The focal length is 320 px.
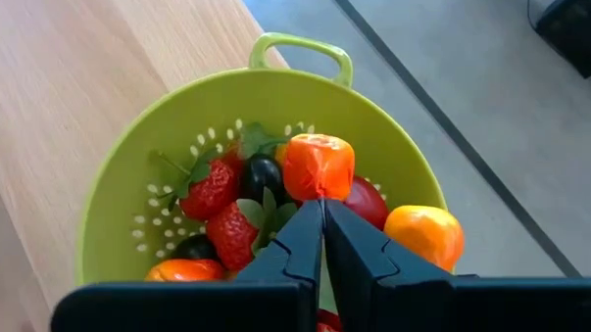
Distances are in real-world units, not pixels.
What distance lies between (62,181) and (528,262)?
5.700ft

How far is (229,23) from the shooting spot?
9.84 inches

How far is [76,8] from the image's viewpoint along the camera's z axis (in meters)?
0.225

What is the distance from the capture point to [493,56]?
6.048 feet

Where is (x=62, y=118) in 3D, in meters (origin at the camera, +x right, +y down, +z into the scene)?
(-0.143, -0.030, 0.196)

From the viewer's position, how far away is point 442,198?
0.149 meters

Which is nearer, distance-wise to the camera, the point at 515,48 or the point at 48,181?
the point at 48,181

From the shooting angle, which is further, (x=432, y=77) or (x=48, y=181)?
(x=432, y=77)

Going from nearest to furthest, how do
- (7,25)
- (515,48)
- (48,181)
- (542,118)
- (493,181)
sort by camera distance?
(48,181), (7,25), (493,181), (542,118), (515,48)

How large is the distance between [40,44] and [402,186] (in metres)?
0.245

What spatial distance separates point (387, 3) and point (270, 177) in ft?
6.457

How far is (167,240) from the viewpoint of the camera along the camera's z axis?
152mm

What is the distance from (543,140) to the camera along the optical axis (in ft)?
5.550

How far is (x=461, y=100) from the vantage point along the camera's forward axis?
5.463 feet

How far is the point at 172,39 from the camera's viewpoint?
0.233m

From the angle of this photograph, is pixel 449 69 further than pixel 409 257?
Yes

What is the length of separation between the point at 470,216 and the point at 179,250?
60.62 inches

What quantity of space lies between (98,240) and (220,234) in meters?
0.045

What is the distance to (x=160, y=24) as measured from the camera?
0.772 feet

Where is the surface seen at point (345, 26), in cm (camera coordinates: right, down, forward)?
(26.2, -72.8, 166.2)

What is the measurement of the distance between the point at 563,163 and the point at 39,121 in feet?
7.056

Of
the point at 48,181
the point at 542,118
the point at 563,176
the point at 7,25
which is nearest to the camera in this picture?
the point at 48,181

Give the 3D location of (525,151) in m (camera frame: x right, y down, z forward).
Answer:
(1.195, -0.076, 1.637)
